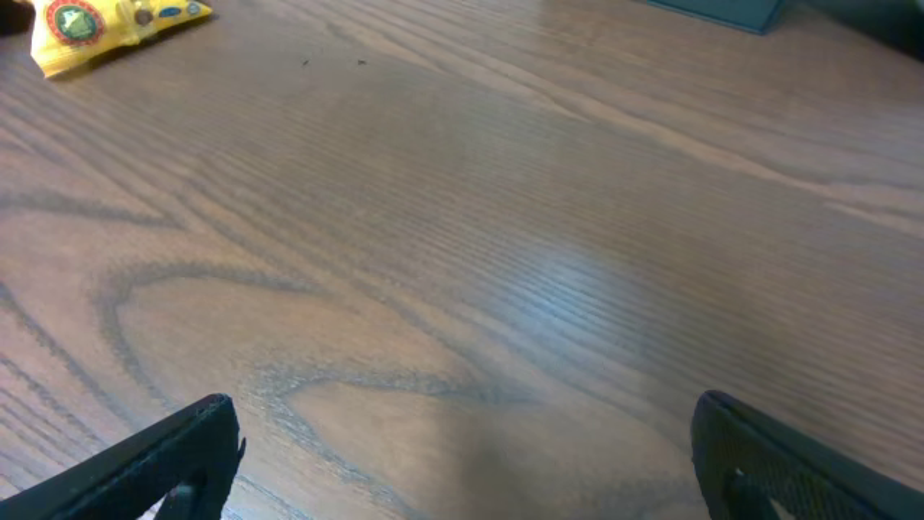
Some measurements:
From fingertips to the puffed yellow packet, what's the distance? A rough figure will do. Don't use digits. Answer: Thirty-five centimetres
